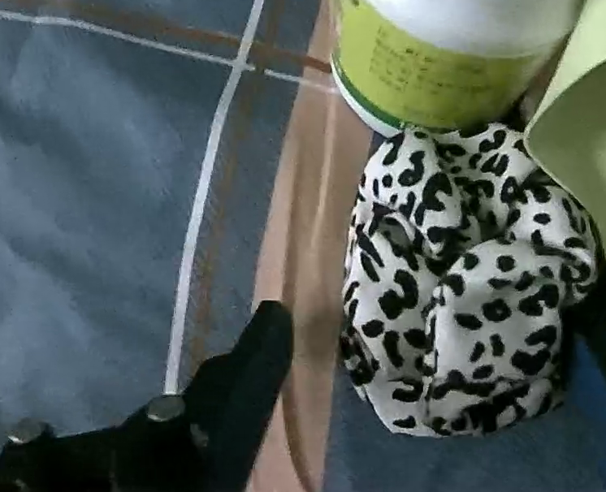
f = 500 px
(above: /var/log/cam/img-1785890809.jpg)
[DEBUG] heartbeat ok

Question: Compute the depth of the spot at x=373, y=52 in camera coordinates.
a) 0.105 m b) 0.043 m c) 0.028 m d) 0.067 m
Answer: a

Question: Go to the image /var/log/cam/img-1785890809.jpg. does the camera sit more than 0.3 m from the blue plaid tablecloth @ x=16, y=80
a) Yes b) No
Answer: b

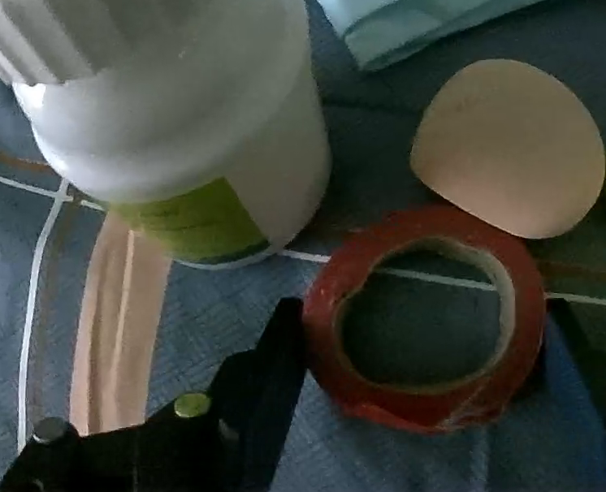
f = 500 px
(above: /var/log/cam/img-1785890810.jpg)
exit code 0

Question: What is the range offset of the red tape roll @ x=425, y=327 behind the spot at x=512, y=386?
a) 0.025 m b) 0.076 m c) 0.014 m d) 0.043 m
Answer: a

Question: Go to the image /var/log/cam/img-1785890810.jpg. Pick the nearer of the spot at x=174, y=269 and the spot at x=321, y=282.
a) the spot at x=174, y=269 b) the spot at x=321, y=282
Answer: b

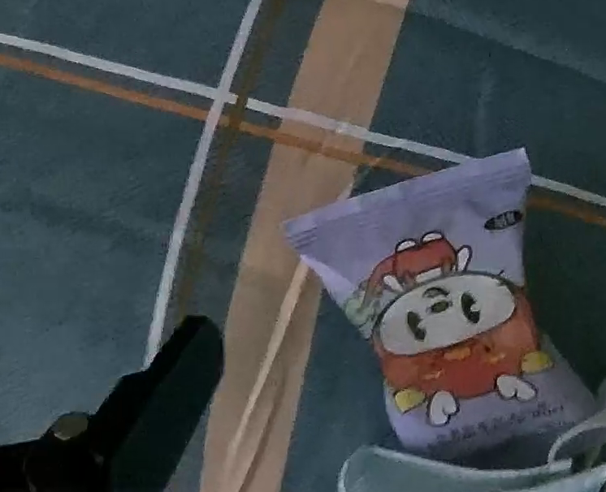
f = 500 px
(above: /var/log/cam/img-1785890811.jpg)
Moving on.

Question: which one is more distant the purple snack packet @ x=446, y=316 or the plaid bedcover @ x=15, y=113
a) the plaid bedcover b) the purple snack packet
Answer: a

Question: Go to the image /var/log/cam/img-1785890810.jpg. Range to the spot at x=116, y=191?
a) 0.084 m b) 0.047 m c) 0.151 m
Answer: a

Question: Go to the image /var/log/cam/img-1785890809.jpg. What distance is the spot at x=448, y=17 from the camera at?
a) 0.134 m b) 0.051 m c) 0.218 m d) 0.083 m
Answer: d

